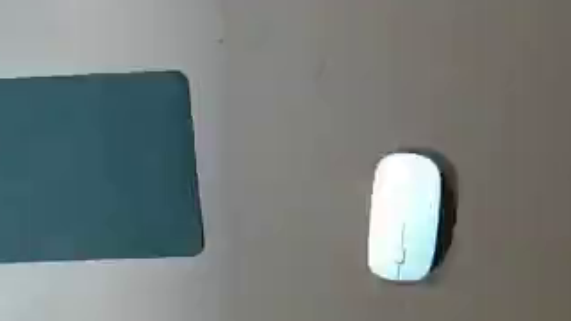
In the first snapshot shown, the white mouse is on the right.
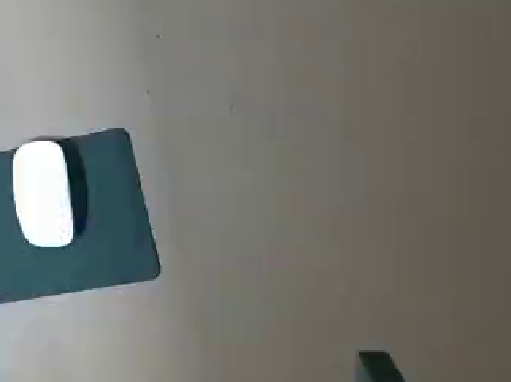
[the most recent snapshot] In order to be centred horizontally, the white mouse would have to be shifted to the right.
